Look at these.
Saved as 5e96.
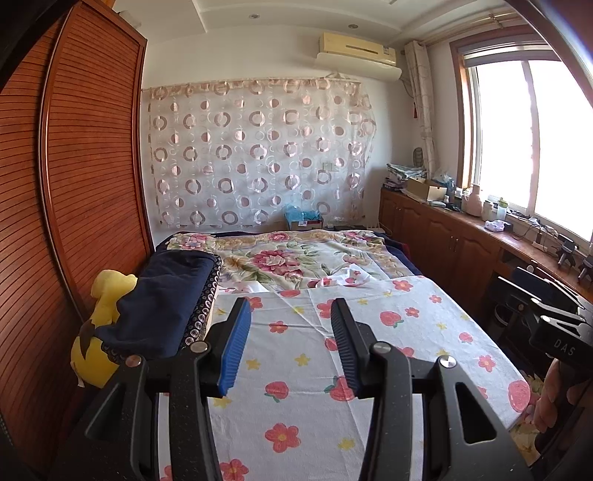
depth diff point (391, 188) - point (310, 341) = 1.66 metres
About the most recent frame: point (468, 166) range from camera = 1.44 metres
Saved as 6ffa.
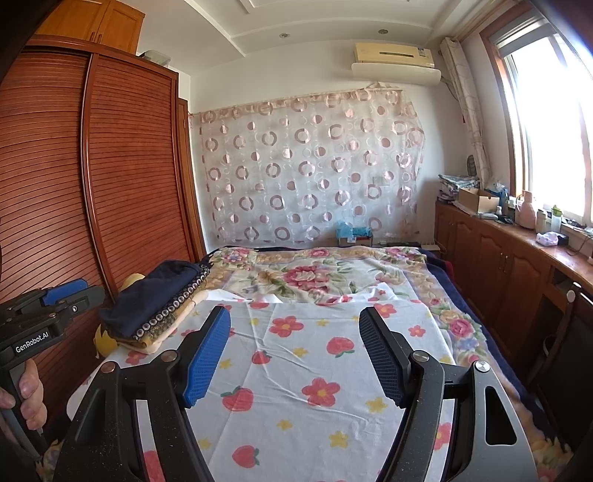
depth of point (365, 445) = 0.21 metres
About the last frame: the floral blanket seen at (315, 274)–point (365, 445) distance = 1.08 metres
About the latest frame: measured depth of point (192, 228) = 1.43 metres
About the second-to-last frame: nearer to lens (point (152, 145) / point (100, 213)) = point (100, 213)
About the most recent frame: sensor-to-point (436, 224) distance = 1.91 metres
